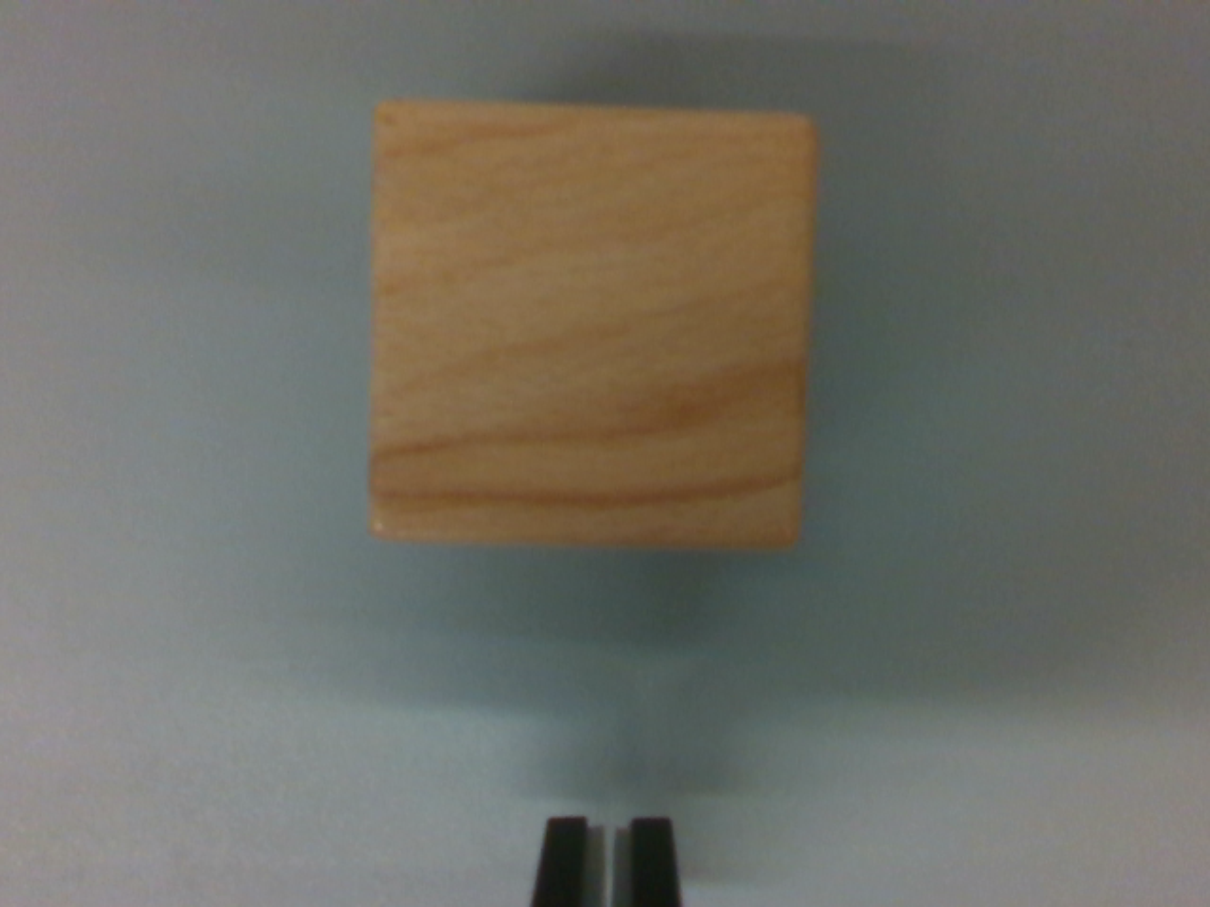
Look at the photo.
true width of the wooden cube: 4.4 centimetres
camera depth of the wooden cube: 11.8 centimetres
